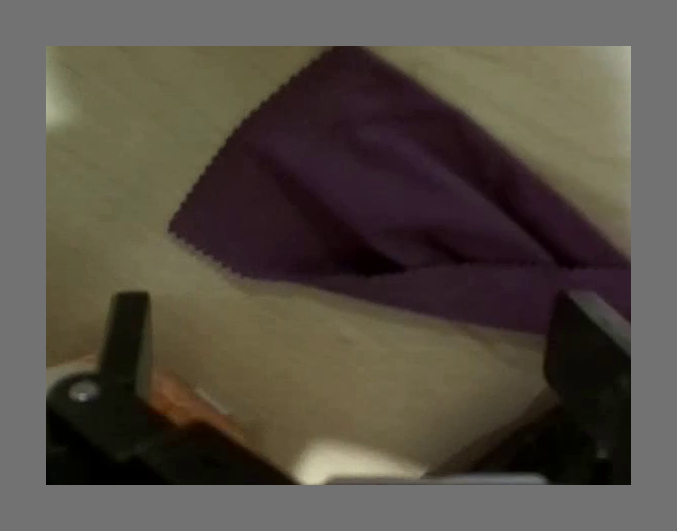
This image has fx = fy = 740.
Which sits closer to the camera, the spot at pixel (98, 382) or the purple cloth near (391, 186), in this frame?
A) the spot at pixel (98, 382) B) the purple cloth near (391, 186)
A
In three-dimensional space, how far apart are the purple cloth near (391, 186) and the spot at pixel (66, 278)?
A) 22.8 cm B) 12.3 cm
B
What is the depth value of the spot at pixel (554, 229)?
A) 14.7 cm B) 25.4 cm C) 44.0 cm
B
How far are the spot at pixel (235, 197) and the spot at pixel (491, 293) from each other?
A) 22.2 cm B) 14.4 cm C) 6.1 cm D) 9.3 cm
D
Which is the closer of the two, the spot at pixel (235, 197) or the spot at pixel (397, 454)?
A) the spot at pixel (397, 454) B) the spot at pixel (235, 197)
B
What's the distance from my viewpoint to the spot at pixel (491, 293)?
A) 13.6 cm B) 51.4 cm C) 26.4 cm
C
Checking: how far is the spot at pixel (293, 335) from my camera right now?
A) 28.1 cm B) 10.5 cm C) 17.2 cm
A
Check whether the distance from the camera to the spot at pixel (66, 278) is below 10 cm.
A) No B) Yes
A
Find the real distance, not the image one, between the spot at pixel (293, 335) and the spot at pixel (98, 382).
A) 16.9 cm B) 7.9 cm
A
